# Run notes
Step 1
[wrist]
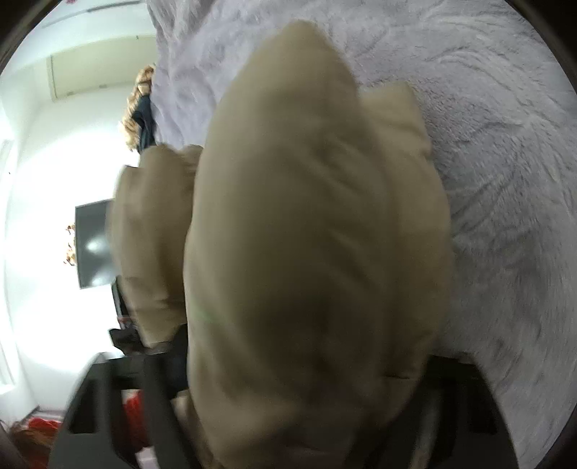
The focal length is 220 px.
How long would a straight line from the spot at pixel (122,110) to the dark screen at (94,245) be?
Around 1.53 m.

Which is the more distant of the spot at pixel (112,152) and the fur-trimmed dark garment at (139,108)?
The spot at pixel (112,152).

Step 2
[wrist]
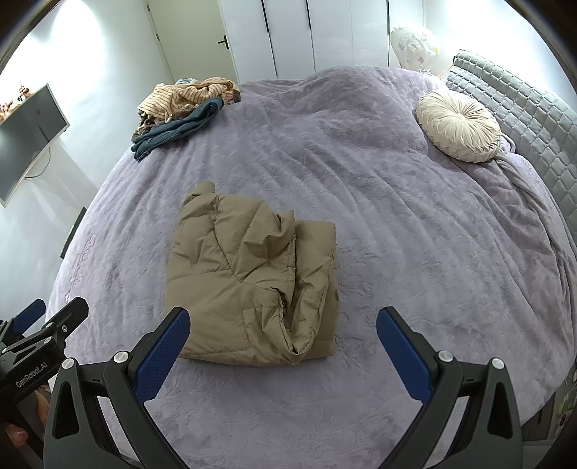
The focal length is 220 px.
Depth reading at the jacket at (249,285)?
Around 0.30 m.

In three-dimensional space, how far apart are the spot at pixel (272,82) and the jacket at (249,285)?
Around 1.22 m.

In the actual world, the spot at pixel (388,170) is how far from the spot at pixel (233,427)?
Around 0.73 m.

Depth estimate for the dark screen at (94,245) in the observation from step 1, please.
Around 1.26 m.

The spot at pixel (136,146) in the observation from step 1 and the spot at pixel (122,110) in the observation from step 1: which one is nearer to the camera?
The spot at pixel (136,146) in the observation from step 1.

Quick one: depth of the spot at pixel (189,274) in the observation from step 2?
Around 0.33 m.

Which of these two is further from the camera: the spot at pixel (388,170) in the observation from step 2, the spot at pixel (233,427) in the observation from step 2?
The spot at pixel (388,170) in the observation from step 2.

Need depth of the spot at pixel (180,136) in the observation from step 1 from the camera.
Around 0.42 m.

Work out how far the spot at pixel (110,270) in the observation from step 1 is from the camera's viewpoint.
Around 1.30 m.

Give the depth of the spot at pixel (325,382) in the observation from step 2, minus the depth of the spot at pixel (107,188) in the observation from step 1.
-1.12 m.

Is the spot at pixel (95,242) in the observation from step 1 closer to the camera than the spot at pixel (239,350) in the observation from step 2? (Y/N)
N.

